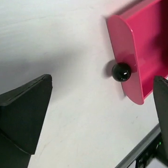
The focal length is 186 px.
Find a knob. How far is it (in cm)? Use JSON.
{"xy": [121, 72], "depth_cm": 27.8}
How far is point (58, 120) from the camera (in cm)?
25.9
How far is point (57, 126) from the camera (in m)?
0.261
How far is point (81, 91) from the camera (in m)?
0.274
